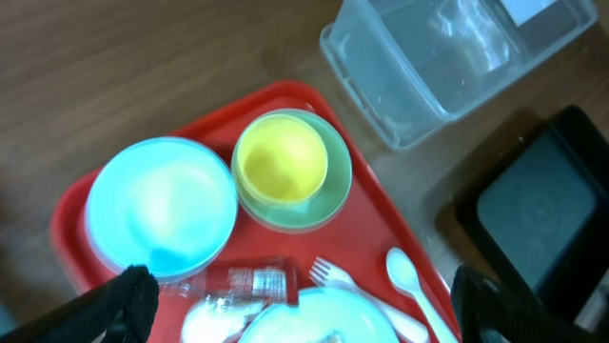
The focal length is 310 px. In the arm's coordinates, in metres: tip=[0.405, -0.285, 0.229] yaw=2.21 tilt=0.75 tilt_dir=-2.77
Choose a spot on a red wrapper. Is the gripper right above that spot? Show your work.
Red wrapper: at (252, 280)
Where the gripper would land: (250, 263)
Offset right in the image ~ 0.002 m
Offset up in the image ~ -0.014 m
Image right, in the arm's axes = (cos(yaw), sin(yaw)) = (cos(2.21), sin(2.21)) = (-0.597, 0.803)
Image up, in the arm's axes = (-sin(yaw), cos(yaw)) = (-0.803, -0.597)
Move = offset right * image right + offset up * image up = 0.002 * (-0.597, 0.803) + (-0.014) * (-0.803, -0.597) = (0.010, 0.010) m
New position = tip + move = (0.405, -0.285) + (0.010, 0.010) = (0.415, -0.275) m
Length of the move = sqrt(0.010**2 + 0.010**2) = 0.014 m
Lined up (within 0.02 m)? 0.014 < 0.02, so yes
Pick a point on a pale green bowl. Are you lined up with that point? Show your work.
Pale green bowl: at (328, 206)
Where the gripper would land: (250, 263)
Offset right in the image ~ 0.070 m
Offset up in the image ~ 0.056 m
Image right, in the arm's axes = (cos(yaw), sin(yaw)) = (cos(2.21), sin(2.21)) = (-0.597, 0.803)
Image up, in the arm's axes = (-sin(yaw), cos(yaw)) = (-0.803, -0.597)
Move = offset right * image right + offset up * image up = 0.070 * (-0.597, 0.803) + 0.056 * (-0.803, -0.597) = (-0.087, 0.023) m
New position = tip + move = (0.405, -0.285) + (-0.087, 0.023) = (0.318, -0.262) m
Length of the move = sqrt((-0.087)**2 + 0.023**2) = 0.090 m
Lined up (within 0.02 m)? 0.090 >= 0.02, so no
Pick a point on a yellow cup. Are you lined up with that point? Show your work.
Yellow cup: at (281, 159)
Where the gripper would land: (250, 263)
Offset right in the image ~ 0.025 m
Offset up in the image ~ 0.104 m
Image right, in the arm's axes = (cos(yaw), sin(yaw)) = (cos(2.21), sin(2.21)) = (-0.597, 0.803)
Image up, in the arm's axes = (-sin(yaw), cos(yaw)) = (-0.803, -0.597)
Move = offset right * image right + offset up * image up = 0.025 * (-0.597, 0.803) + 0.104 * (-0.803, -0.597) = (-0.098, -0.042) m
New position = tip + move = (0.405, -0.285) + (-0.098, -0.042) = (0.307, -0.327) m
Length of the move = sqrt((-0.098)**2 + (-0.042)**2) = 0.107 m
Lined up (within 0.02 m)? 0.107 >= 0.02, so no
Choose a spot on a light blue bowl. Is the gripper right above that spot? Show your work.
Light blue bowl: at (162, 206)
Where the gripper would land: (250, 263)
Offset right in the image ~ -0.083 m
Offset up in the image ~ 0.051 m
Image right, in the arm's axes = (cos(yaw), sin(yaw)) = (cos(2.21), sin(2.21)) = (-0.597, 0.803)
Image up, in the arm's axes = (-sin(yaw), cos(yaw)) = (-0.803, -0.597)
Move = offset right * image right + offset up * image up = -0.083 * (-0.597, 0.803) + 0.051 * (-0.803, -0.597) = (0.009, -0.097) m
New position = tip + move = (0.405, -0.285) + (0.009, -0.097) = (0.414, -0.382) m
Length of the move = sqrt(0.009**2 + (-0.097)**2) = 0.097 m
Lined up (within 0.02 m)? 0.097 >= 0.02, so no
